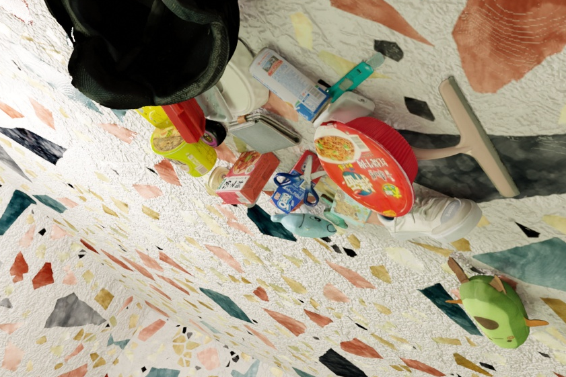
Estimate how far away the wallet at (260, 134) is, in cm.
118.2
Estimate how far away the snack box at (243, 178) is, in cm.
129.7
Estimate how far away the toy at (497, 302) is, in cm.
122.4
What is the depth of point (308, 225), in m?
1.33
